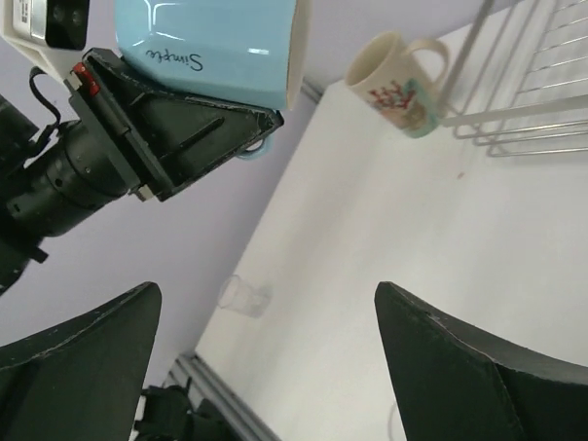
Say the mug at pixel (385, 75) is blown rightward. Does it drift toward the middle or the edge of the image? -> the edge
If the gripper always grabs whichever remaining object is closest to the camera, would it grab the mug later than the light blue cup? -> yes
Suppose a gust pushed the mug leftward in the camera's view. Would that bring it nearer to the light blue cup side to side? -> yes
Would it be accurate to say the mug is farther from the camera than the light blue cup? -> yes
